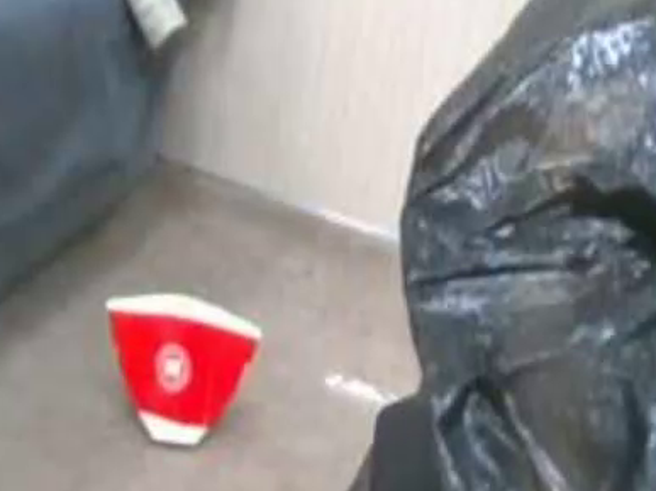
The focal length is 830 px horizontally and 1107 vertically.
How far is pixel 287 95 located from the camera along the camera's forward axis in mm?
1391

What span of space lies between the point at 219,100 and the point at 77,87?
0.43 metres

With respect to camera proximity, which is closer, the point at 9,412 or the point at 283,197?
the point at 9,412

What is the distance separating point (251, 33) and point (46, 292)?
1.609ft

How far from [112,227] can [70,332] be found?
0.25m

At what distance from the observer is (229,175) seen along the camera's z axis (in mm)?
1445

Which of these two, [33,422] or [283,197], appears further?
[283,197]

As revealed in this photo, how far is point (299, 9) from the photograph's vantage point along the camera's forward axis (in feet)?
4.44

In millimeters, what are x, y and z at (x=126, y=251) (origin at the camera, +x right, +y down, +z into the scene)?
(-274, 9, 1184)

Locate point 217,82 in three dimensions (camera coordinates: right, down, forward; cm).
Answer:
(-17.4, -19.4, 140.5)

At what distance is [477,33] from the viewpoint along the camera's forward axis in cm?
132.1

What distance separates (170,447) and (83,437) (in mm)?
85

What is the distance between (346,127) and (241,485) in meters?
0.65

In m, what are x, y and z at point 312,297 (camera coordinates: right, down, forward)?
(-0.019, 0.058, 1.208)

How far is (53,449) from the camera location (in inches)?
32.57

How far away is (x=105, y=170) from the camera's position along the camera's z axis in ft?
3.64

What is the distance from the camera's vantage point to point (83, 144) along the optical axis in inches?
40.57

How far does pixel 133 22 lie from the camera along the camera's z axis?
111.5cm

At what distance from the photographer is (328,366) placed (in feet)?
3.49

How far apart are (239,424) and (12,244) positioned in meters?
0.30
